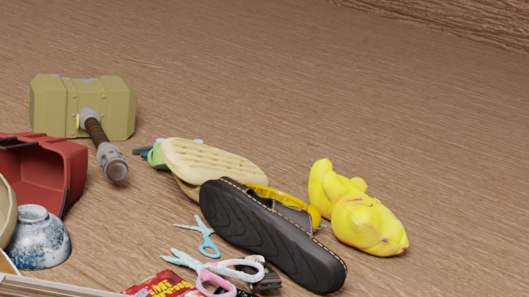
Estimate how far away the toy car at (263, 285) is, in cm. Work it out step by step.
Edges: (253, 255), (278, 289)
Real span parallel to the image plane ≈ 5.7 cm
Span in pixels = sqrt((278 - 253)^2 + (289 - 255)^2) = 42 px
Focal length ≈ 730 px
Distance = focal length * real span / span in pixels = 730 * 5.7 / 42 = 99.1 cm
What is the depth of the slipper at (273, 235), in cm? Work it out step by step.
Edges: (201, 188), (347, 275)
Real span parallel to the image plane ≈ 24.5 cm
Span in pixels = sqrt((347 - 201)^2 + (275 - 188)^2) = 170 px
Distance = focal length * real span / span in pixels = 730 * 24.5 / 170 = 105.2 cm
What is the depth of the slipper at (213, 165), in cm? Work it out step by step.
Edges: (159, 149), (268, 184)
Real span parallel to the image plane ≈ 19.1 cm
Span in pixels = sqrt((268 - 159)^2 + (184 - 149)^2) = 114 px
Distance = focal length * real span / span in pixels = 730 * 19.1 / 114 = 122.3 cm
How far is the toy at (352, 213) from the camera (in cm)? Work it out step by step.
Edges: (313, 163), (397, 255)
Real span parallel to the image plane ≈ 19.9 cm
Span in pixels = sqrt((397 - 313)^2 + (255 - 163)^2) = 125 px
Distance = focal length * real span / span in pixels = 730 * 19.9 / 125 = 116.2 cm
